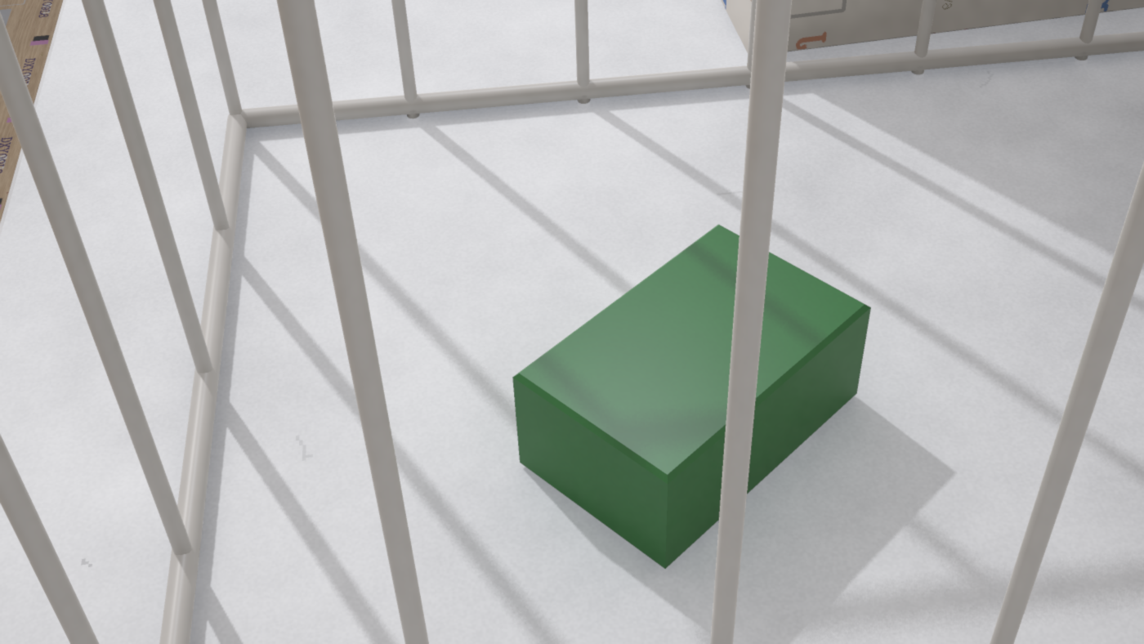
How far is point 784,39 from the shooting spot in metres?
0.13

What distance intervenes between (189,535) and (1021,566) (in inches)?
5.81

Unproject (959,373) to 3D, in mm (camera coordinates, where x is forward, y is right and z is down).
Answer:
(287, 81, 11)

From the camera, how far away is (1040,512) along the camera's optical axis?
0.632 feet

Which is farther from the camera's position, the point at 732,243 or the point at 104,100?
the point at 104,100

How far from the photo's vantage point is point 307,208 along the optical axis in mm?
334

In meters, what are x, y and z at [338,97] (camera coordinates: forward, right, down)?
(0.369, -0.063, -0.060)

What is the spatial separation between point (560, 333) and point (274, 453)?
67 millimetres

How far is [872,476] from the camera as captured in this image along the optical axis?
26.8 cm

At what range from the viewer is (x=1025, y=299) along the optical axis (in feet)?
0.99

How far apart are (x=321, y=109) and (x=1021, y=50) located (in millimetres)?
279

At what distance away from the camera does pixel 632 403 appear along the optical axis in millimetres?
248

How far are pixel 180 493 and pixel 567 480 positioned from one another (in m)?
0.07

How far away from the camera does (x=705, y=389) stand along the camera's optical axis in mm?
250

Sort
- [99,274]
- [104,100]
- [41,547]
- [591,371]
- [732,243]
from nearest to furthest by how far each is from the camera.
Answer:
1. [41,547]
2. [591,371]
3. [732,243]
4. [99,274]
5. [104,100]

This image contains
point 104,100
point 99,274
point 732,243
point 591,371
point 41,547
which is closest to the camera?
point 41,547

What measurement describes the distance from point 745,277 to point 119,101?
13.4 centimetres

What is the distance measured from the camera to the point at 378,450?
168 mm

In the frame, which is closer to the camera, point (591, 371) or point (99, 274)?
point (591, 371)

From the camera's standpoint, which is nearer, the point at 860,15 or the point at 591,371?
the point at 591,371

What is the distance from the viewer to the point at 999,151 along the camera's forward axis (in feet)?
1.12

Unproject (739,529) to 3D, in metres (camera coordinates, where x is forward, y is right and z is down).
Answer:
(0.187, 0.023, 0.028)

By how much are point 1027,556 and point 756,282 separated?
7.4 centimetres
